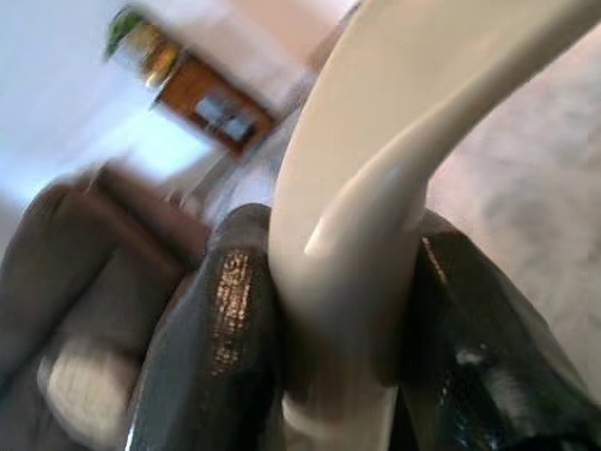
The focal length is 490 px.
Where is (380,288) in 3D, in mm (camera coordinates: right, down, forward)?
(11, 9, 65)

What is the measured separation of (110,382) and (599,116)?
49.21 inches

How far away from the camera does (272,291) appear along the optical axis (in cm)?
7.0

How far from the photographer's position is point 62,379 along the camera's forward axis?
3.646 feet

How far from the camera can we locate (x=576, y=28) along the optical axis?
8.1 cm

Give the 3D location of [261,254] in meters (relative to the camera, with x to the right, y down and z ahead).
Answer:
(-0.006, 0.004, 0.074)

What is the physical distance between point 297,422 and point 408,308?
3.1cm

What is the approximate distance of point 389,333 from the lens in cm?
7.2

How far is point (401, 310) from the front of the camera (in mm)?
70

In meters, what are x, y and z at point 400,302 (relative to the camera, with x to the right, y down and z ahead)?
(0.014, 0.011, 0.069)

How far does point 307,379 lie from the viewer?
0.077 meters

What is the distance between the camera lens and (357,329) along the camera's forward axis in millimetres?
69

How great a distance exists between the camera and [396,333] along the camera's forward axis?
0.073 m

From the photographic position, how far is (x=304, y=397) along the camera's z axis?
81 millimetres

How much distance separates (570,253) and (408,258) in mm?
1073
